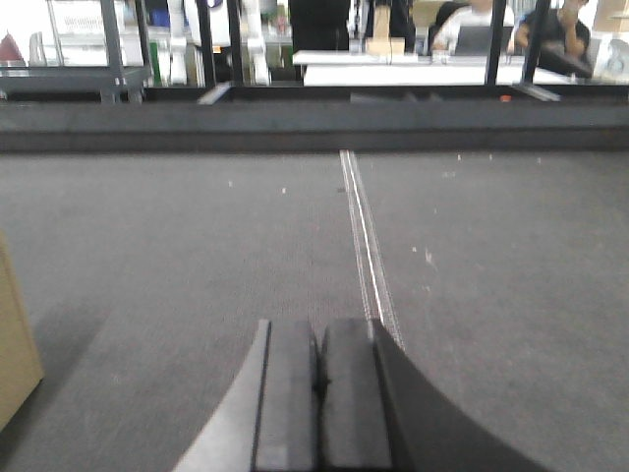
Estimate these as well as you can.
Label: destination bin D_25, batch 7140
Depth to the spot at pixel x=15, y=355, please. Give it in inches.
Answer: 13.7
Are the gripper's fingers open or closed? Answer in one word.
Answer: Closed
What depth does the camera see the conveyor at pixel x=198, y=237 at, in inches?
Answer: 23.6
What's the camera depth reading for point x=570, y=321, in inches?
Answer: 17.3
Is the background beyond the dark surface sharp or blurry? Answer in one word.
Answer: Blurry
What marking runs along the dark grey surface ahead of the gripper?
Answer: A pair of thin, light lines runs along it, away from the gripper.
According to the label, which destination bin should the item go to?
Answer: Bin D_25
